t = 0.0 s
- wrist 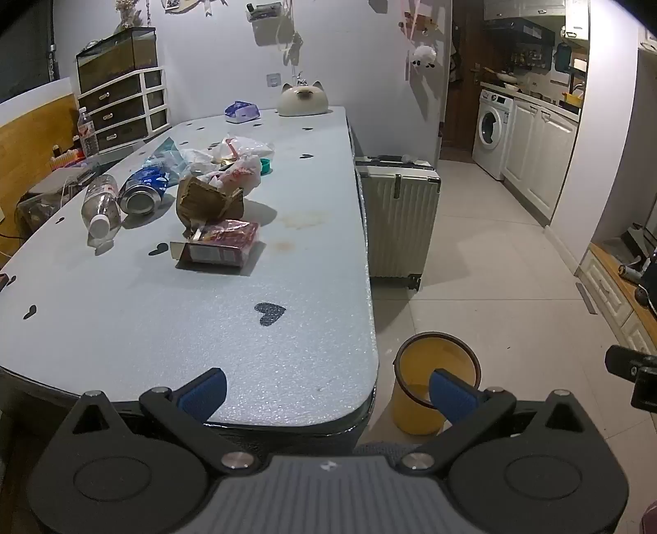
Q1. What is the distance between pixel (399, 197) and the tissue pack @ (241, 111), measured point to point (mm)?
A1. 636 millimeters

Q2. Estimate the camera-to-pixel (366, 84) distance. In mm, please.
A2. 950 millimeters

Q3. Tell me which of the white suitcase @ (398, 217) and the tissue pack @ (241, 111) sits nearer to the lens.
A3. the tissue pack

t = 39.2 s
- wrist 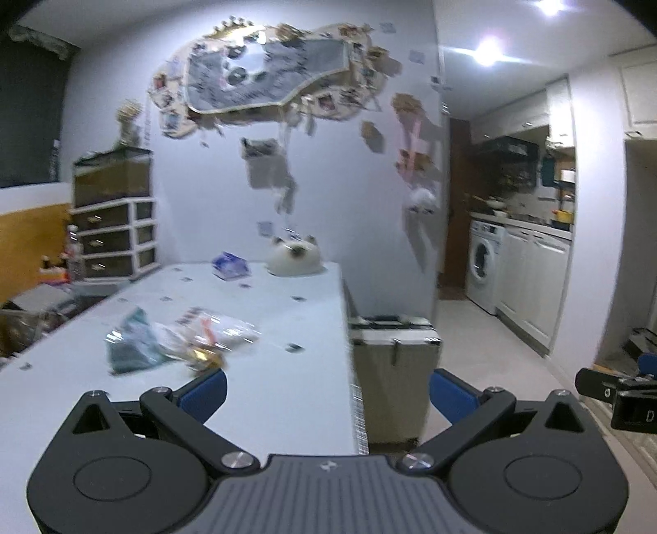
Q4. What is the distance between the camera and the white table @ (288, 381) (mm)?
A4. 420 millimeters

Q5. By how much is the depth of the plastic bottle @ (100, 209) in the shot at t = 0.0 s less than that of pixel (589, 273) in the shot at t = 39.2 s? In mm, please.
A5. 921 millimeters

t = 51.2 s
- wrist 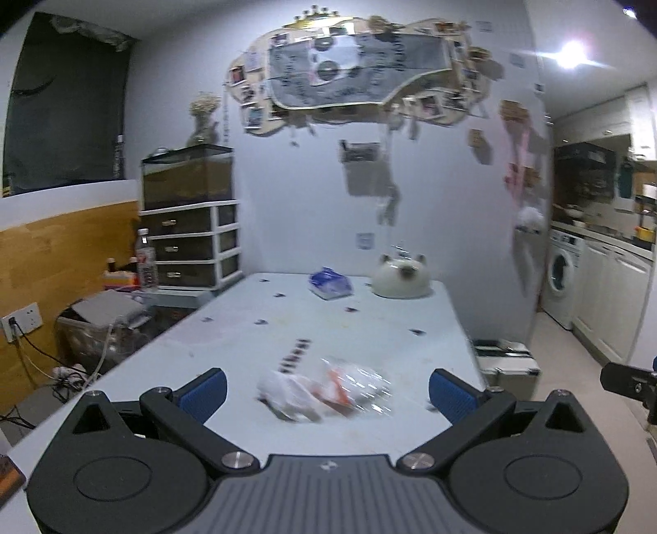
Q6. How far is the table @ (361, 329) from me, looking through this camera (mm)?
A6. 688 millimeters

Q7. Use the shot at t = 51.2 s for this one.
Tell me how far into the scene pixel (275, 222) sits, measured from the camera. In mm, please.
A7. 1075 millimeters

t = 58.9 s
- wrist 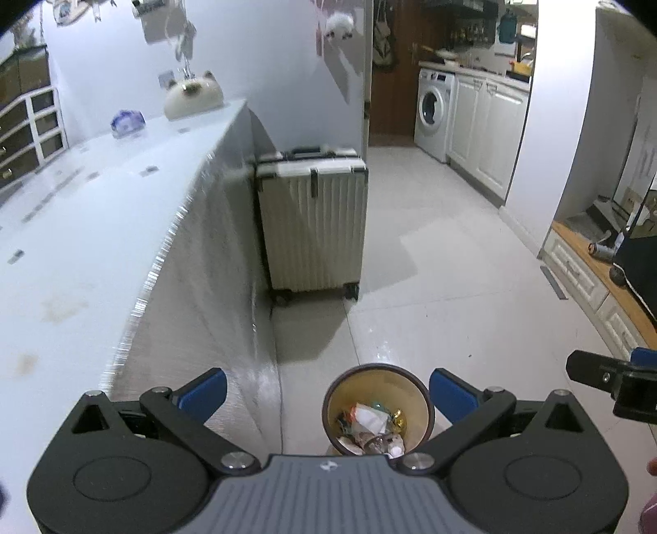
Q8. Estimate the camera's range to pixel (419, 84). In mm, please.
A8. 2256 millimeters

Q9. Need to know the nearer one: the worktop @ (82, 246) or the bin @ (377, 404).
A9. the worktop

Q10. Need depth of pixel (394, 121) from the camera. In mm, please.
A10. 2756 millimeters

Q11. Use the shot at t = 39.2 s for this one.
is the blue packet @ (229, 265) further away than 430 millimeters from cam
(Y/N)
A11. Y

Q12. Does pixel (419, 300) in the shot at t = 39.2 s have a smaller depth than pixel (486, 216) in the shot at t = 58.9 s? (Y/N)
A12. Y

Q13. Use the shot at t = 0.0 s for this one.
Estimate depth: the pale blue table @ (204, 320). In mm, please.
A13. 248 millimeters

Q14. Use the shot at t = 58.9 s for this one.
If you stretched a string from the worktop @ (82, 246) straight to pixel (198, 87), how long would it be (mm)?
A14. 666 millimeters

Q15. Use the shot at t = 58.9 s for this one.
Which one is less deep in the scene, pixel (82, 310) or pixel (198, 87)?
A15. pixel (82, 310)

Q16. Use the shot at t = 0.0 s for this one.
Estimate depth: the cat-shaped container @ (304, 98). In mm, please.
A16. 838 millimeters

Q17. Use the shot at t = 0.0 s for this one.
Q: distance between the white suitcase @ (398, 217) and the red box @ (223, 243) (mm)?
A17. 947 millimeters

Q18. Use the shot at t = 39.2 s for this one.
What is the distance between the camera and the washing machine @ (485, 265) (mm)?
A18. 2607 millimeters

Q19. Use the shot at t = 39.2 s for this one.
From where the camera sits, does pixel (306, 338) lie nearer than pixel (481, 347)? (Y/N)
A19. Y

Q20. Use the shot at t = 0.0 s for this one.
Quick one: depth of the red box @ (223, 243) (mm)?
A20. 291 millimeters

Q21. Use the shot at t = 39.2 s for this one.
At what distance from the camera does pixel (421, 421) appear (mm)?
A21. 1107 millimeters

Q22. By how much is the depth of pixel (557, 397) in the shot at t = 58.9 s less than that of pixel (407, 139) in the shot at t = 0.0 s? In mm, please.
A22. 1022 millimeters

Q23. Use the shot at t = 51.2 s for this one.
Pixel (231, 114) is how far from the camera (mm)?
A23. 963 millimeters

